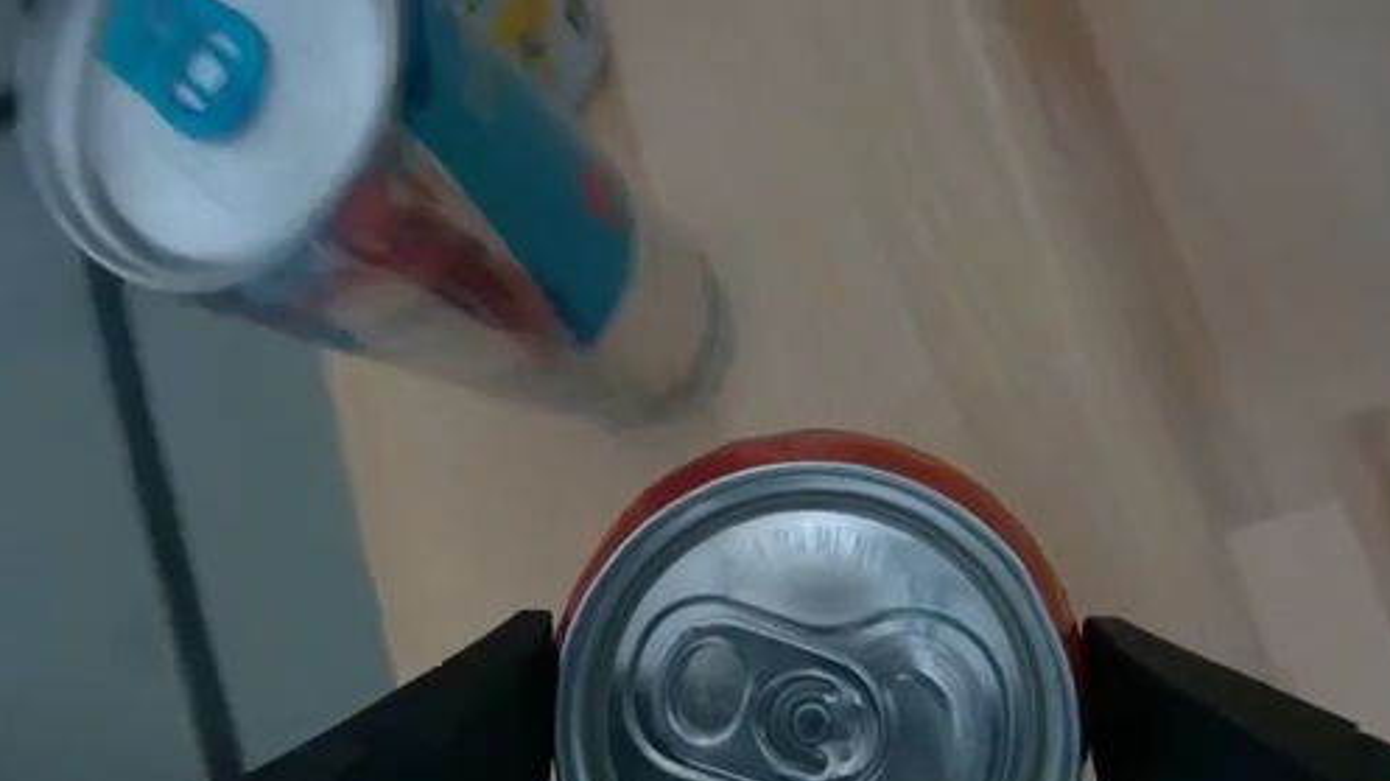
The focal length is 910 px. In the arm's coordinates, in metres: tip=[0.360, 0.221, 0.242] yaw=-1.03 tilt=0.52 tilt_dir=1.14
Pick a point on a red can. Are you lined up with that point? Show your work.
Red can: at (820, 729)
Spot straight below the gripper: (845, 666)
Gap right in the image ≈ 0.001 m
Gap up in the image ≈ -0.005 m
Image right, in the arm's axes = (cos(yaw), sin(yaw)) = (cos(-1.03), sin(-1.03)) = (0.515, -0.857)
Image up, in the arm's axes = (-sin(yaw), cos(yaw)) = (0.857, 0.515)
Move = gap right · image right + gap up · image up = 0.001 · (0.515, -0.857) + (-0.005) · (0.857, 0.515) = (-0.004, -0.003) m
Goal = tip + move = (0.360, 0.221) + (-0.004, -0.003) = (0.356, 0.218) m
Length of the move = √((-0.004)² + (-0.003)²) = 0.005 m
Lined up (within 0.02 m)? 0.005 < 0.02, so yes
